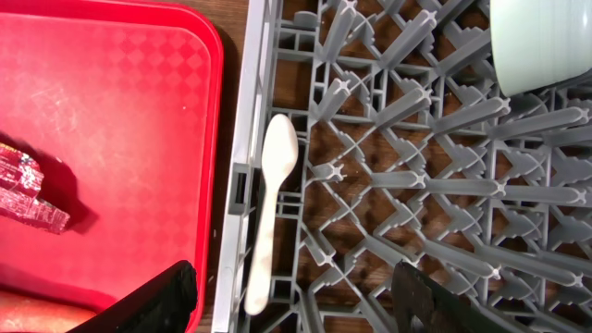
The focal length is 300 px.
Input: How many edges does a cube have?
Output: 12 edges
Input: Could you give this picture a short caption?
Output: Spoon in a drying rack beside a tray
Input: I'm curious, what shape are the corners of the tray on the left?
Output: Rounded
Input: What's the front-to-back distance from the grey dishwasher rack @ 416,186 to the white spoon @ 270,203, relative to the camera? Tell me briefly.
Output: Roughly 0.046 m.
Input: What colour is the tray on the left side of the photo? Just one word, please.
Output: Red
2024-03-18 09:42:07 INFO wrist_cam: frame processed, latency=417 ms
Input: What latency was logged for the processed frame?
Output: 417 ms
